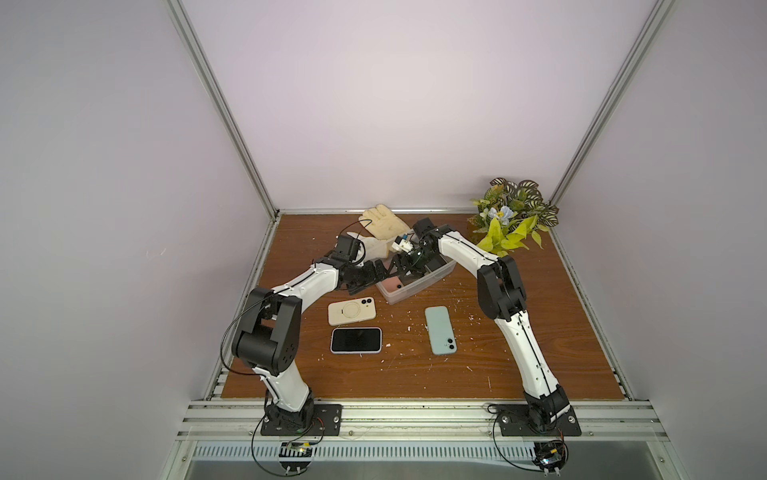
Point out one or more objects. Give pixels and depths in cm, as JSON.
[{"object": "mint green case phone", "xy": [441, 329], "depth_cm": 90.4}, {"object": "black screen lilac phone", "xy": [344, 341], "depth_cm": 89.1}, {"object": "aluminium front rail", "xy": [362, 421], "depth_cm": 76.4}, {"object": "artificial plant in vase", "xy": [509, 215], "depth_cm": 84.3}]
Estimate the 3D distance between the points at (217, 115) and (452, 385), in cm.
107.2
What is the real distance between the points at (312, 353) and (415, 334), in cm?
31.7
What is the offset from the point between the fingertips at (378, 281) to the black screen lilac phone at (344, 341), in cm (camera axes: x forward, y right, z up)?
-5.5, -10.2, -17.6
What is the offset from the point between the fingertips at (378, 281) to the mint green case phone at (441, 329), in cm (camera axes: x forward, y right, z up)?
-4.2, 19.9, -14.6
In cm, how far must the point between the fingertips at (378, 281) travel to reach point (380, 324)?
13.6
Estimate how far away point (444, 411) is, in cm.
77.7
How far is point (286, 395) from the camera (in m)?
0.584
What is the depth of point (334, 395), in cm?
79.6
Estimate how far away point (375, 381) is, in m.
0.817
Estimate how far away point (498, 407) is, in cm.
76.5
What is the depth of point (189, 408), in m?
0.784
